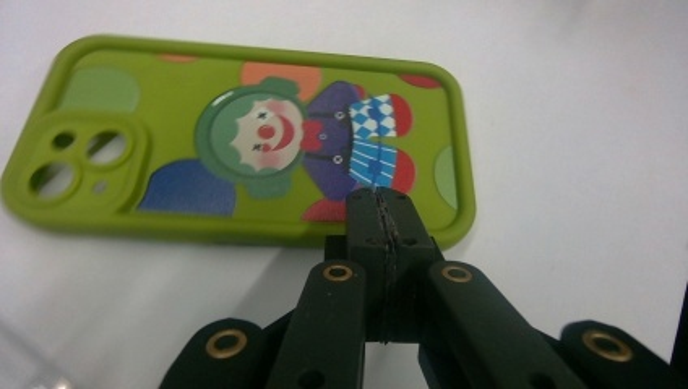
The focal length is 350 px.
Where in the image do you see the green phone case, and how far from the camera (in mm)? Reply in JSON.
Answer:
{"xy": [236, 138], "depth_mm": 121}

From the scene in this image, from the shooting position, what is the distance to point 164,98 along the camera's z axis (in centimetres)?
12.5

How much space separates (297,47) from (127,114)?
2.91 inches

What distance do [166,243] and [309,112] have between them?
0.218 ft

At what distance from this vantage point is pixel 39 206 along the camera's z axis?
105mm

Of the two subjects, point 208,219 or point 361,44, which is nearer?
point 208,219

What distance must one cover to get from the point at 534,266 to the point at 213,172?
11.6 cm

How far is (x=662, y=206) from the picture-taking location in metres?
0.139

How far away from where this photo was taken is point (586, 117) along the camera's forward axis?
15.4 centimetres

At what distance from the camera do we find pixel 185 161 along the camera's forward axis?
116 millimetres

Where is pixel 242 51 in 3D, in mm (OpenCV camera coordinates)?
(-39, -55, 135)

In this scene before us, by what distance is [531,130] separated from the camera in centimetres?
14.8

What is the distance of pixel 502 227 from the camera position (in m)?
0.129

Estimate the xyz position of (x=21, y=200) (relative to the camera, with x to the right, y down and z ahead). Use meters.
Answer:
(-0.096, 0.002, 0.105)

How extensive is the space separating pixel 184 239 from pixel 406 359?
0.079 m

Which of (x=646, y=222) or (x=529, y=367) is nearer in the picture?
(x=529, y=367)

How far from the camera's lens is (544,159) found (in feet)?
0.468

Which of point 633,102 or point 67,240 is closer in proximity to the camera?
point 67,240
